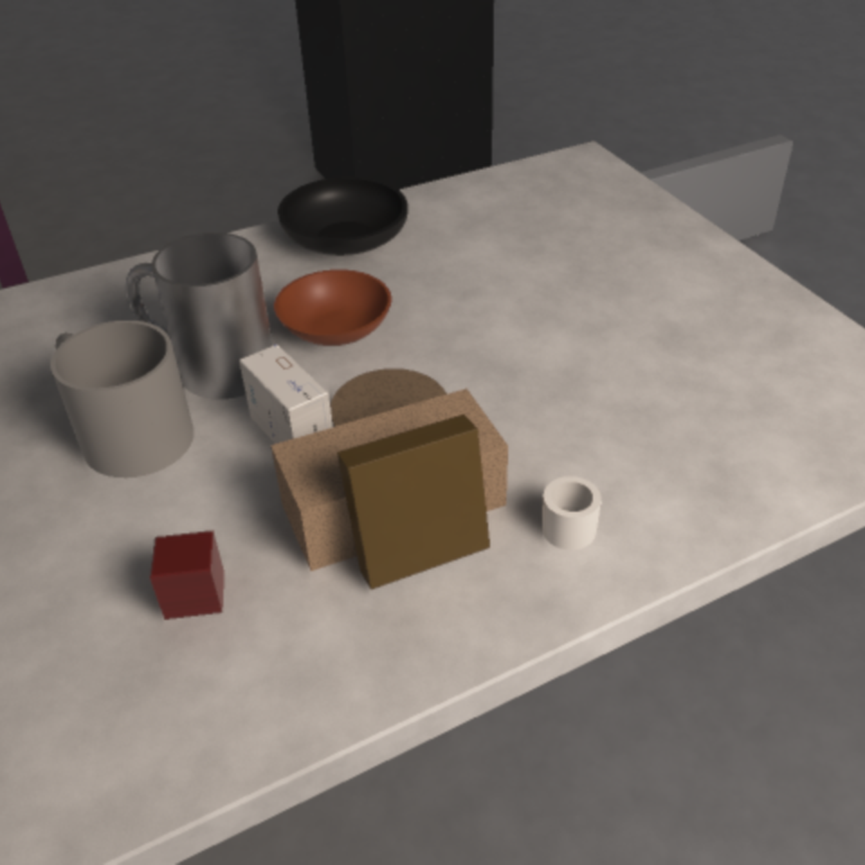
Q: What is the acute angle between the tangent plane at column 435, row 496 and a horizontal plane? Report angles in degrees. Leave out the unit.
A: 77
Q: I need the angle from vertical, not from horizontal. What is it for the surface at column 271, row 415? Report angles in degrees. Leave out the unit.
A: 0
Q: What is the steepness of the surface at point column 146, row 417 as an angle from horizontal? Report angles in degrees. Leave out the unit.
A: 90
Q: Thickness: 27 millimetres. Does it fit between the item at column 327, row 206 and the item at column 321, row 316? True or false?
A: true
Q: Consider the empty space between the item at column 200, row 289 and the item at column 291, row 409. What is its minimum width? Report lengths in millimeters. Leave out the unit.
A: 27
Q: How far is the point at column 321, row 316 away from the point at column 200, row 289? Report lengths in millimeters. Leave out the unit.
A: 155
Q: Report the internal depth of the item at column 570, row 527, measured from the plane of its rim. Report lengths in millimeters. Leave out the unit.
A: 24
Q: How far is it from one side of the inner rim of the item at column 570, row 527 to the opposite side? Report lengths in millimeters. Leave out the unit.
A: 27
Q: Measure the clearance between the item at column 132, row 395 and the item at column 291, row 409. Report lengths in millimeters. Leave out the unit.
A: 42
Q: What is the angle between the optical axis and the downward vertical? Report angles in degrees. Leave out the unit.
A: 48
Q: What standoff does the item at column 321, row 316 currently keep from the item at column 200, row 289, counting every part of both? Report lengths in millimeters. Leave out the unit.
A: 12
